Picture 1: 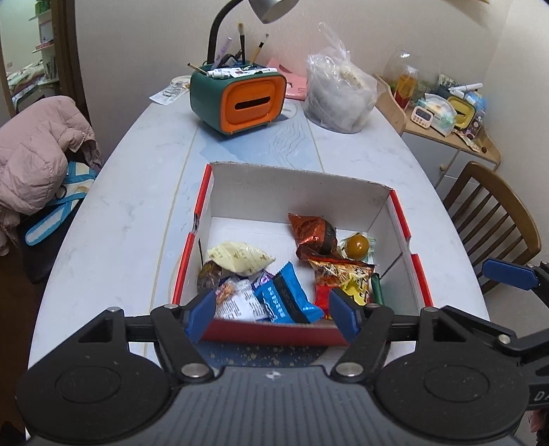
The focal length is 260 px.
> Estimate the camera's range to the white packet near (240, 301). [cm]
31.7 cm
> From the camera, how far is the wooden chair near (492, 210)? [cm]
76.5 cm
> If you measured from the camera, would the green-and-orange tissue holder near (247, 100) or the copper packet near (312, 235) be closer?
the copper packet
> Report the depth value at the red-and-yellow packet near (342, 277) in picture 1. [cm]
31.3 cm
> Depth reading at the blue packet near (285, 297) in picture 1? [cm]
30.6 cm
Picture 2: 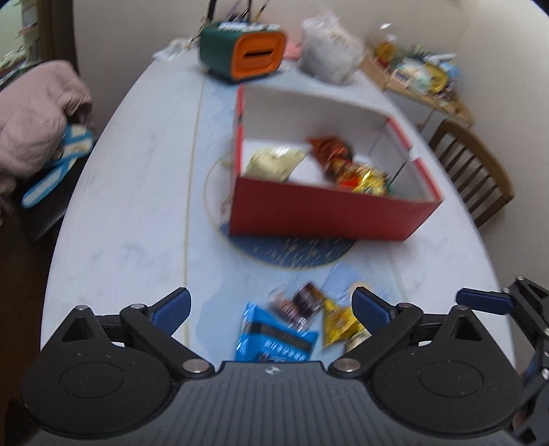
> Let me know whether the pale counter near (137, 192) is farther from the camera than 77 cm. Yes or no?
no
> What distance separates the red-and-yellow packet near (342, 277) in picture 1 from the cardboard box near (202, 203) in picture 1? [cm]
19.1 cm
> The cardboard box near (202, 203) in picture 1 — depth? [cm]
30.2 cm
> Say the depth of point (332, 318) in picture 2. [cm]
26.5 cm
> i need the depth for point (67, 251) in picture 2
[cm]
25.5 cm
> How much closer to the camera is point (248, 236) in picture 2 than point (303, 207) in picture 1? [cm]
8.0 cm
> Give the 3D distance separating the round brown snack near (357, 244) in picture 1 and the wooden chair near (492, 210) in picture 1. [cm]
82.3 cm
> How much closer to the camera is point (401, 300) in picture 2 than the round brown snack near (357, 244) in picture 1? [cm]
7.4 cm
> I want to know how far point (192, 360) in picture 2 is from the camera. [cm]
6.2 cm
